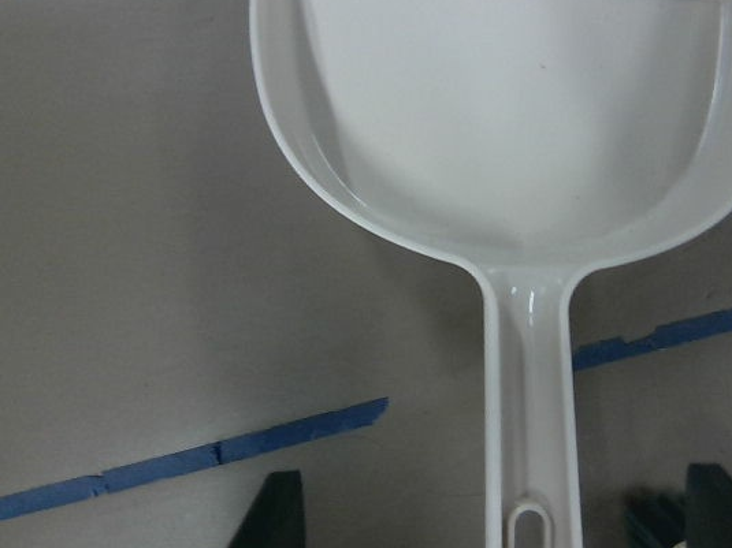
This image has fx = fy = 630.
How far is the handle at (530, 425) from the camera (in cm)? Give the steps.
True size ≈ 2.9 cm
Edge pixels: (486, 426), (574, 425)
Size in the image = √((574 − 486)² + (426 − 425)²) = 88 px
Depth = focal length × true size / size in the image = 630 × 2.9 / 88 = 20.8 cm
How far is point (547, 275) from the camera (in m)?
0.23
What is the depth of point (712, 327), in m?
0.29
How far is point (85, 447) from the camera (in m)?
0.28
